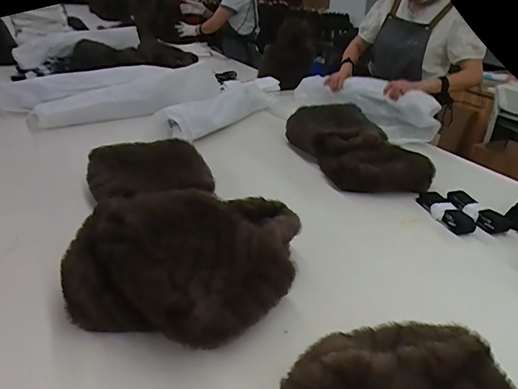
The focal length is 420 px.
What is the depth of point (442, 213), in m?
1.041
